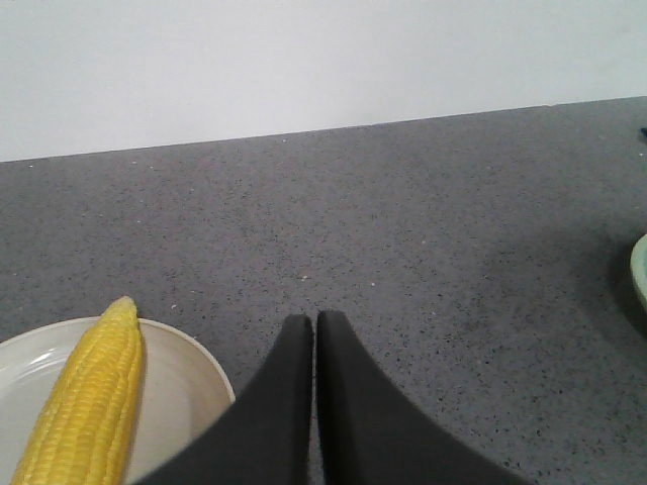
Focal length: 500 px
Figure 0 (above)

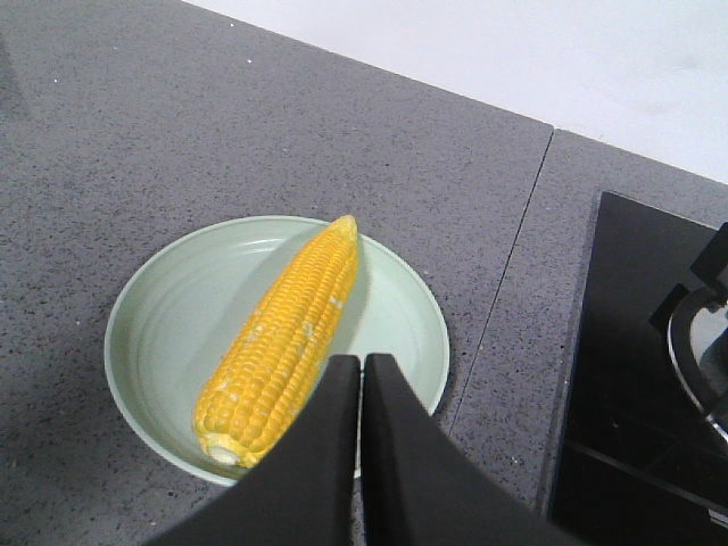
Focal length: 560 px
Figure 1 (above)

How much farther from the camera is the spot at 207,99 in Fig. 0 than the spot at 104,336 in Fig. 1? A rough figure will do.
24 centimeters
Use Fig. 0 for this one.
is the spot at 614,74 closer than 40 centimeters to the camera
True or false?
False
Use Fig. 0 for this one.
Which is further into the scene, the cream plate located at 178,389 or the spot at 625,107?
The spot at 625,107
